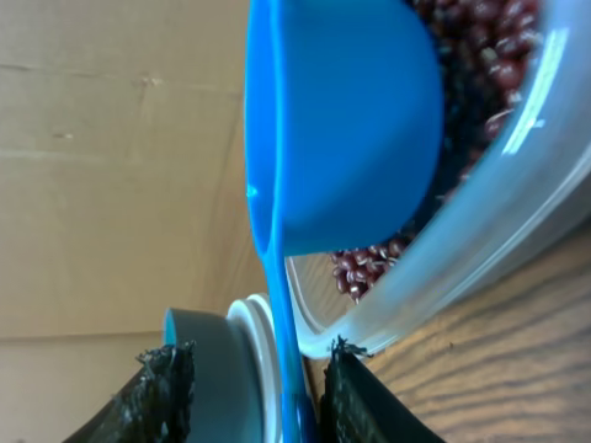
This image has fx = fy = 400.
Query: Which lies at the greater depth: pixel 212,54 or pixel 534,167?
Result: Pixel 212,54
Query: How far from the camera would you say pixel 150,319 is? (in centimetres) Round it.
Result: Around 104cm
Query: Say whether pixel 96,148 sits closer to the lens than pixel 53,368 does. Return a boolean.
Result: True
Query: Give me the depth of pixel 446,315. (in centimetres) Round it.
Result: Around 18cm
Query: What is the depth value of pixel 566,299? (in centimetres) Round it.
Result: Around 14cm
Query: how far is pixel 150,319 from pixel 53,368 in real life
(in centimetres) Round it.
Result: Around 31cm
